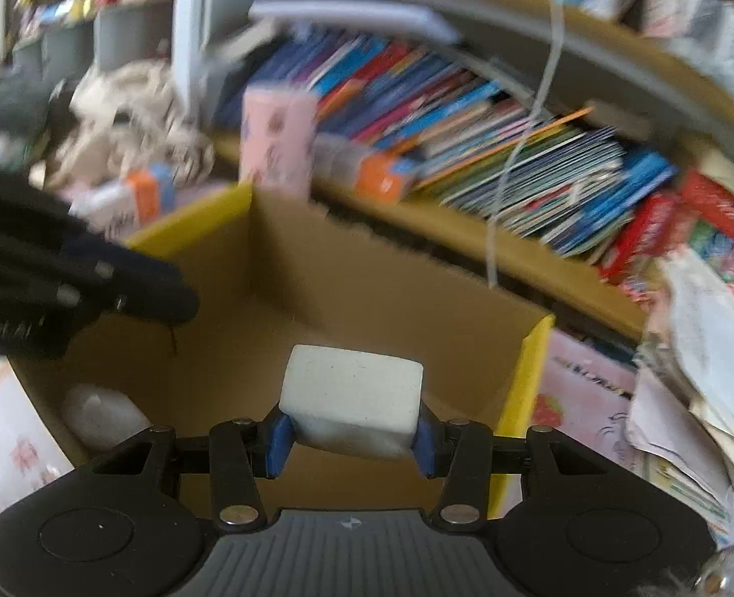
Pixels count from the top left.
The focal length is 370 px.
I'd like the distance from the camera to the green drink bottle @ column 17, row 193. Green drink bottle not visible
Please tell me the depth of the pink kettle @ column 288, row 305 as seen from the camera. Not found
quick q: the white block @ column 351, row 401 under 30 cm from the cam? Yep
